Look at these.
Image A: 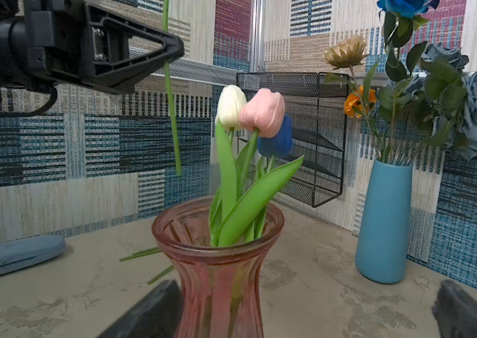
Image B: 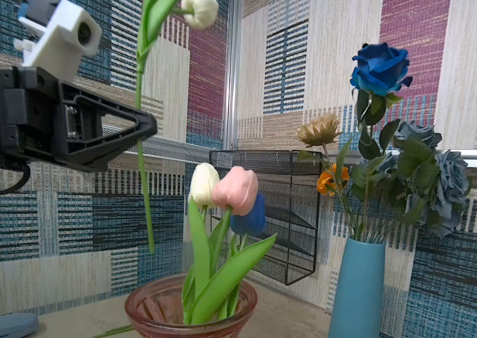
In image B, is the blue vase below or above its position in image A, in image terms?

Below.

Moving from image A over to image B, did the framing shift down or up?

Up.

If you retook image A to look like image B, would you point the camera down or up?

Up.

